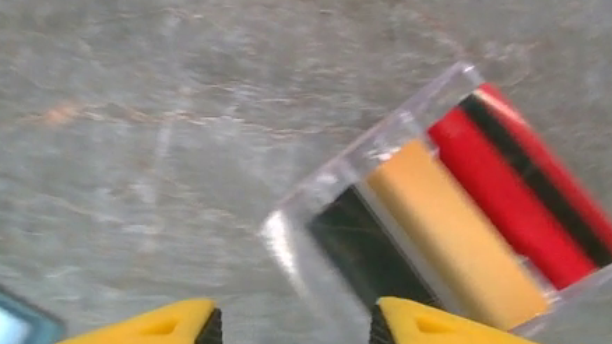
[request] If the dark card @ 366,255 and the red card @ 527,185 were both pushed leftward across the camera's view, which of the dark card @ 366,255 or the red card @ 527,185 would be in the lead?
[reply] The dark card
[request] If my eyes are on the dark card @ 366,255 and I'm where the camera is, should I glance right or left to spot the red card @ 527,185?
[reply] Right
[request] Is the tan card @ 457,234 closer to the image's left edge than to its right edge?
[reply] No
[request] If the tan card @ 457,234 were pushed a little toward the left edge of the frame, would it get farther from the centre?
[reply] No
